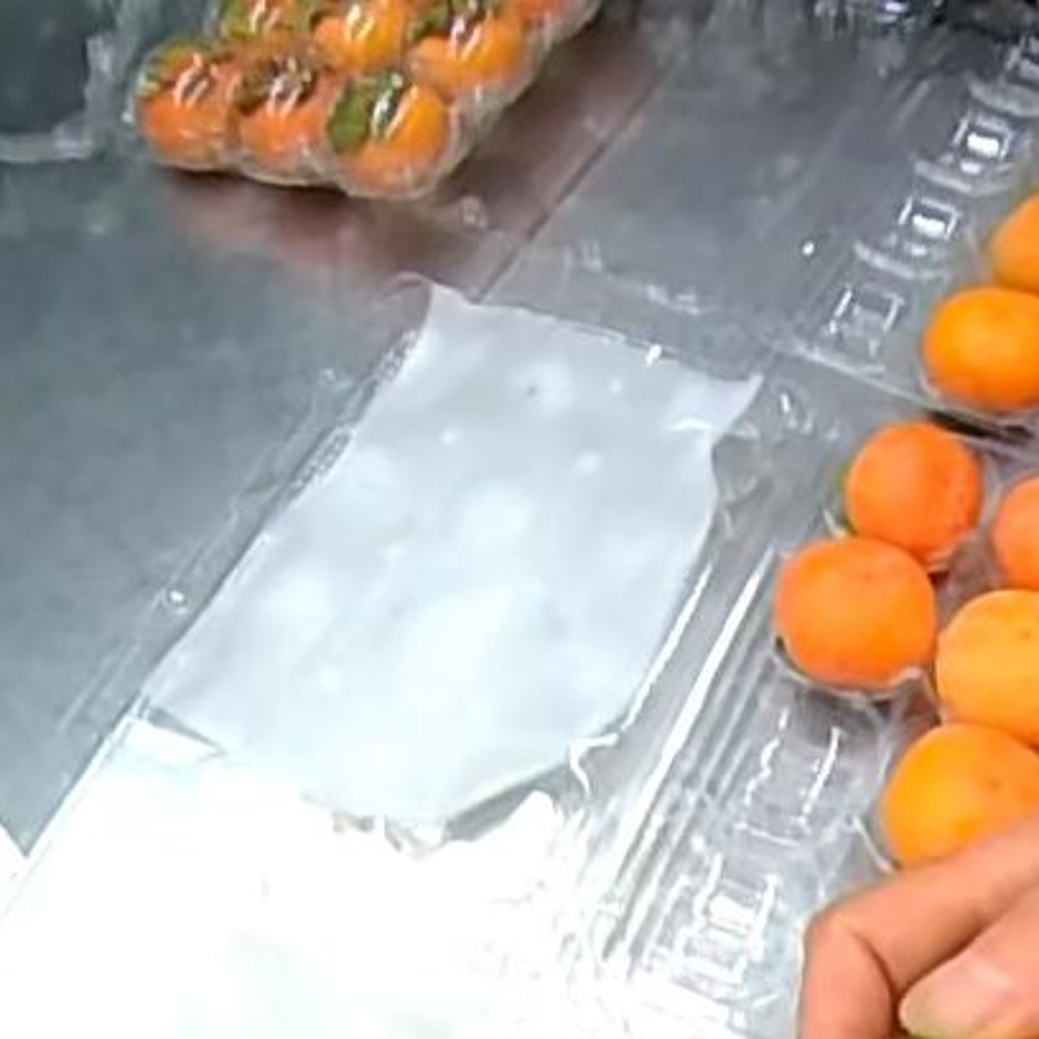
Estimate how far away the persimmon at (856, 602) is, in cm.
50.8
